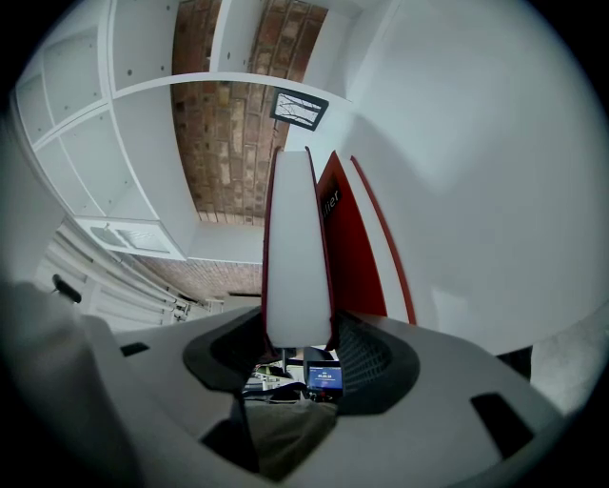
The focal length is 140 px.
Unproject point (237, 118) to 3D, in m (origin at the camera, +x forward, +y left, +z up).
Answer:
(0.415, 0.245, 0.456)

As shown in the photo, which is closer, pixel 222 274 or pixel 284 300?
pixel 284 300

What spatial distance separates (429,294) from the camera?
0.288 ft

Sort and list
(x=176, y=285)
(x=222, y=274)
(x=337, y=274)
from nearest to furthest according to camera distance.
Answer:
(x=337, y=274)
(x=222, y=274)
(x=176, y=285)

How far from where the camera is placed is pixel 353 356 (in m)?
0.065

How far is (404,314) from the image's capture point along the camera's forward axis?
9.9cm

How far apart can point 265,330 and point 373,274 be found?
0.089m

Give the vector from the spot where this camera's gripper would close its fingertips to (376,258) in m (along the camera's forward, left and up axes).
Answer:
(0.005, -0.068, 0.038)

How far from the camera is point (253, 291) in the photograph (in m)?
2.335

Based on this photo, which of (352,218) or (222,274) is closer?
(352,218)

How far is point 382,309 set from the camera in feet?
0.310

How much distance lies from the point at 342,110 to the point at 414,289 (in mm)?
345

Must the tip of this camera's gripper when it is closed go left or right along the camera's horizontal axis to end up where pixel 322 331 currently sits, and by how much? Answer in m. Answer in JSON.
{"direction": "right", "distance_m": 0.019}

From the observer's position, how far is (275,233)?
10.7cm

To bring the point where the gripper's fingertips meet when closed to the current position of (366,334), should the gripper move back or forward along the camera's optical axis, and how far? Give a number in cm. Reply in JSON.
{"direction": "back", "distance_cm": 5.0}

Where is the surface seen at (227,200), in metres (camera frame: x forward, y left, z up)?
(0.742, 0.422, 0.227)

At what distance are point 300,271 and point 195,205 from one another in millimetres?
927

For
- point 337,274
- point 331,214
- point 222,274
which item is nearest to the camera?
point 337,274

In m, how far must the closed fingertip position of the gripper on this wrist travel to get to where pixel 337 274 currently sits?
0.071

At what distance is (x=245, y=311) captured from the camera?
80 millimetres

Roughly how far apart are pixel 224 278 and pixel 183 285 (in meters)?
1.070

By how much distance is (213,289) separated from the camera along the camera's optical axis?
215.5 centimetres

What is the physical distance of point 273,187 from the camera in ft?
0.406

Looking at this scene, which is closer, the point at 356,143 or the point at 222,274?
the point at 356,143

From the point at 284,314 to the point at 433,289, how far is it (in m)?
0.112

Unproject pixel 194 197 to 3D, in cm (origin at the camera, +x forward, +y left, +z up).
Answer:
(68.6, 61.3, 24.5)

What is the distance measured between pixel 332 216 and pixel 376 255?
86 millimetres
